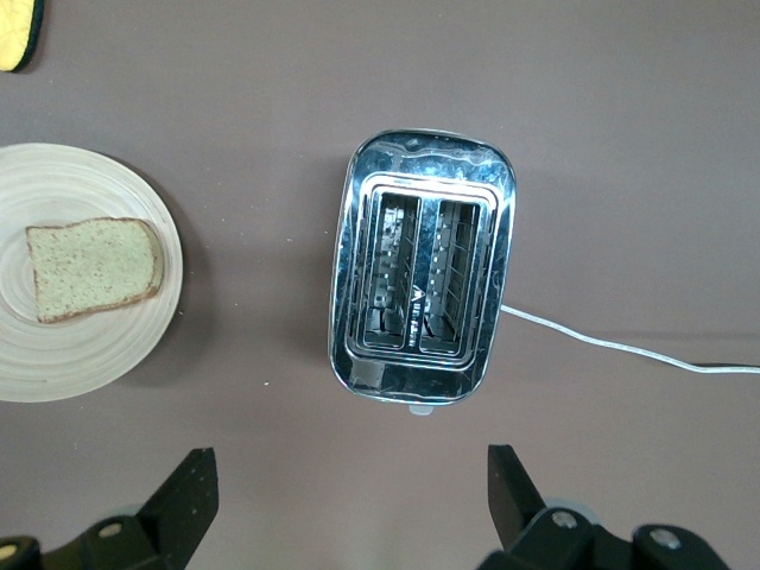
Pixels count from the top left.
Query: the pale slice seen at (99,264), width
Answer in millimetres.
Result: 113
